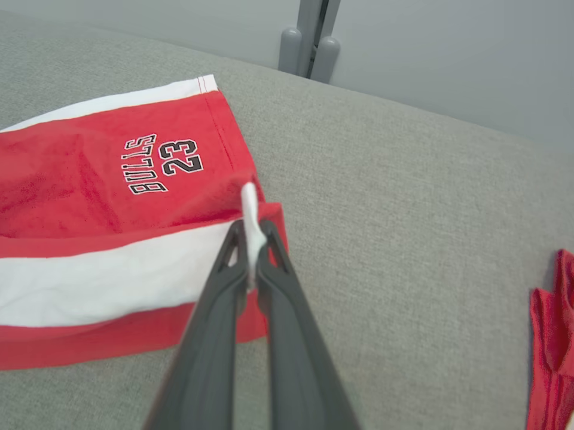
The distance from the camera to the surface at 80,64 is 10.9 inches.
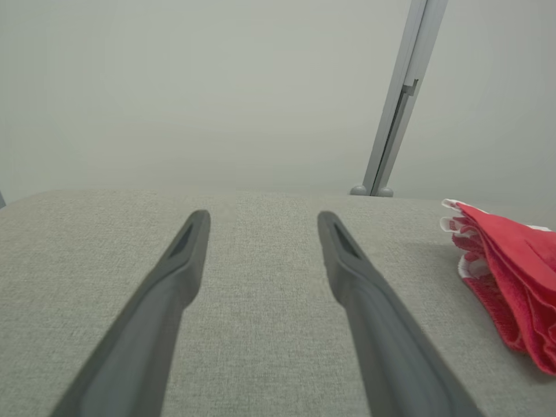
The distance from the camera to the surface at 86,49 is 21.4 inches.
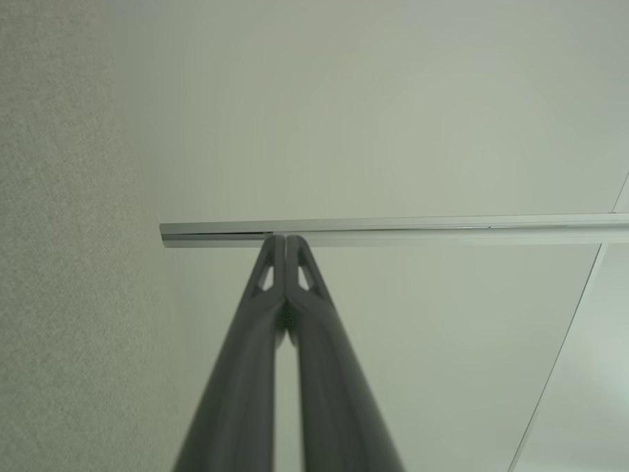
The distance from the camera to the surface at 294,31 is 22.3 inches.
